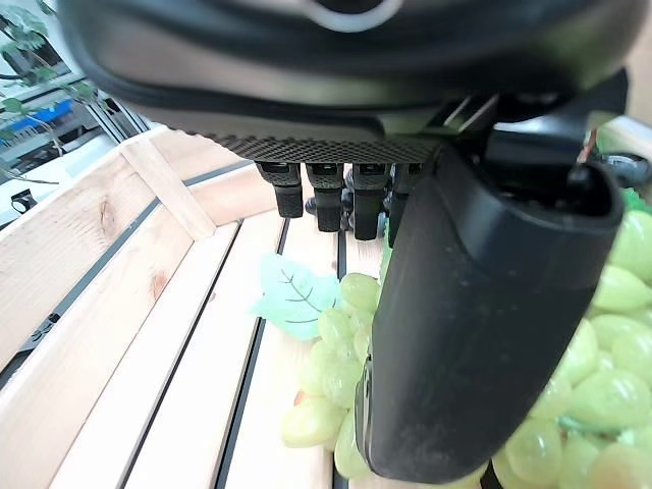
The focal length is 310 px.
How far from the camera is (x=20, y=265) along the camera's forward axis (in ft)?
0.707

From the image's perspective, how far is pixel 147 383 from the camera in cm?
22.9

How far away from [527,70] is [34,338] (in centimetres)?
30.2

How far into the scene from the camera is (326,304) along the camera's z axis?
0.723ft

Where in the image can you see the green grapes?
(602, 378)

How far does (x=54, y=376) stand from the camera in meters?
0.209

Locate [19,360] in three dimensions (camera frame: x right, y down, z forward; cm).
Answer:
(-21.1, 6.9, 19.8)

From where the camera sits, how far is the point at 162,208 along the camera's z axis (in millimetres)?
340

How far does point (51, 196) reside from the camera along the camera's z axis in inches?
9.97

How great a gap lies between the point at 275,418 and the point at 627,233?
20.9cm

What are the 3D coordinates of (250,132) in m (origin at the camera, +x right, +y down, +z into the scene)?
(-0.019, -0.026, 0.065)

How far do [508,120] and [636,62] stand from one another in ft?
0.639

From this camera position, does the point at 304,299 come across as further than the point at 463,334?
Yes

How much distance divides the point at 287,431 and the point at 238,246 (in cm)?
22.2

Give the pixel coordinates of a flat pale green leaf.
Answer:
(289, 295)

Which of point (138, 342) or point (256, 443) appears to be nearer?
point (256, 443)

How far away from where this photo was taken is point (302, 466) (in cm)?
15.6

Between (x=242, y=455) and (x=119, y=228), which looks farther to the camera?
(x=119, y=228)

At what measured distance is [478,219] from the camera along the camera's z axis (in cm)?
5.4
